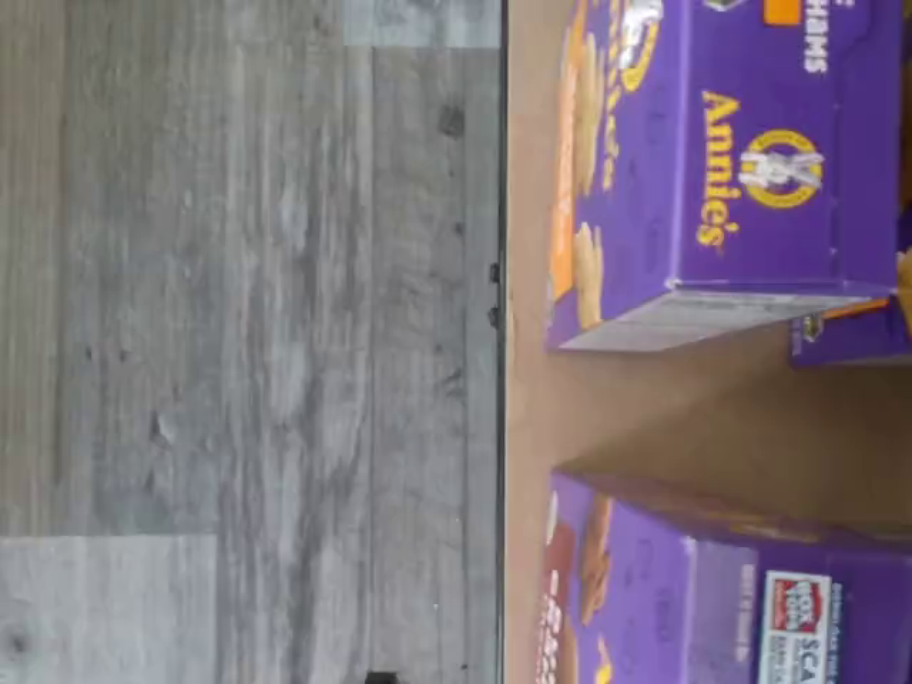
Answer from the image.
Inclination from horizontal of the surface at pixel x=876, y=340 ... 88 degrees
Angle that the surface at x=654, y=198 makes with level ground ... 85 degrees
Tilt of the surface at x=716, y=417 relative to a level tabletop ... 0 degrees
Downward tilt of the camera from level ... 85 degrees
